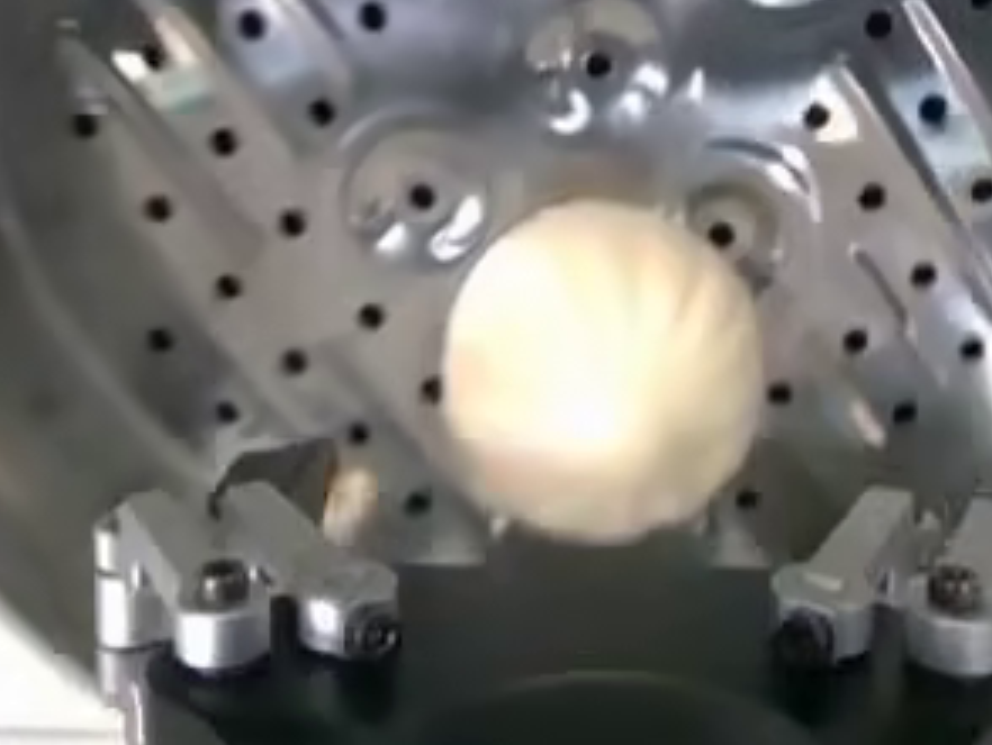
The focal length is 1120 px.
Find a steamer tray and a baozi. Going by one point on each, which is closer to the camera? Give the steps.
Steamer tray: pixel (926, 82), depth ~ 25.9 cm
Baozi: pixel (598, 369), depth ~ 23.3 cm
Comparison: 23.3 < 25.9
Closer: baozi
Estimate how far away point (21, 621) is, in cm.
21.0
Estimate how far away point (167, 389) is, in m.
0.28
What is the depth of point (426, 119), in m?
0.26
